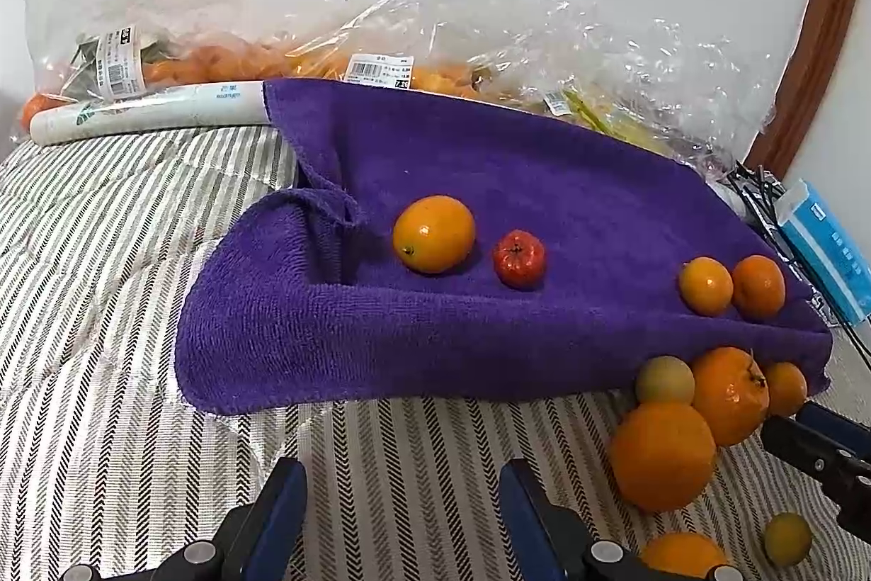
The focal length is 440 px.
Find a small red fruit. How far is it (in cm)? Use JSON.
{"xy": [520, 258], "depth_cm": 17.6}
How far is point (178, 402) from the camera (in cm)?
13.3
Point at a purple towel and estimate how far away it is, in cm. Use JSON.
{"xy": [481, 319], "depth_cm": 13.1}
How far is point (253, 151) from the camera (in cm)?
24.3
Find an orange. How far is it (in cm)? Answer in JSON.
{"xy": [433, 234], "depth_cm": 16.7}
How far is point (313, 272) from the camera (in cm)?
13.2
